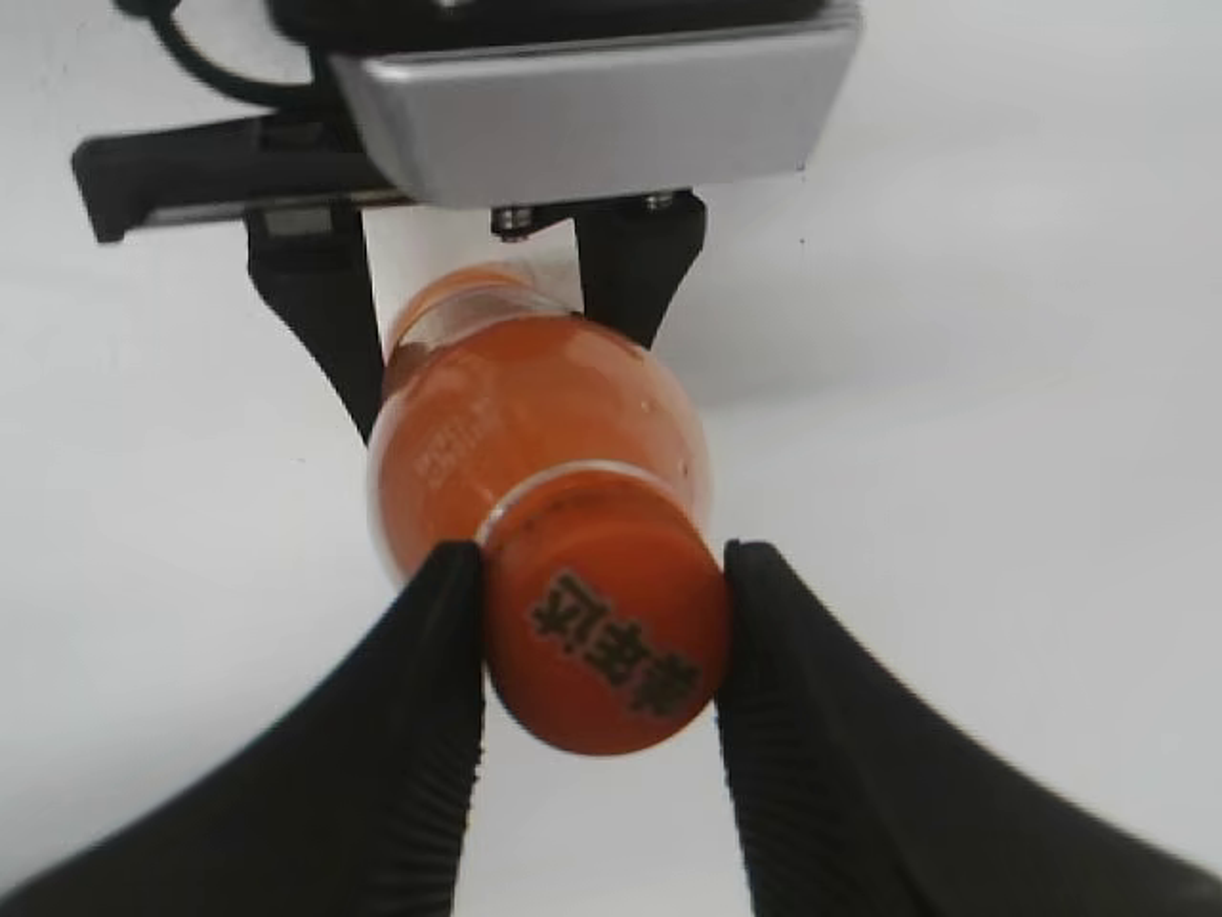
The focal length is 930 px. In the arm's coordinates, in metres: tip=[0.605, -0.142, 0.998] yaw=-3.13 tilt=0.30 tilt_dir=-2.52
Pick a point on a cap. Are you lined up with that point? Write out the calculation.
Cap: at (608, 640)
Going straight down, the gripper lands at: (606, 620)
Gap right in the picture ~ -0.004 m
Gap up in the picture ~ 0.005 m (as if seen from straight overhead; perspective puts the point's pixel below the landing spot)
Picture right, in the arm's axes = (cos(yaw), sin(yaw)) = (cos(-3.13), sin(-3.13)) = (-1.000, -0.012)
Picture up, in the arm's axes = (-sin(yaw), cos(yaw)) = (0.012, -1.000)
Move = gap right * picture right + gap up * picture up = -0.004 * (-1.000, -0.012) + 0.005 * (0.012, -1.000) = (0.004, -0.005) m
New position = tip + move = (0.605, -0.142) + (0.004, -0.005) = (0.609, -0.147) m
Length of the move = sqrt(0.004**2 + (-0.005)**2) = 0.006 m
Lined up (within 0.02 m)? 0.006 < 0.02, so yes
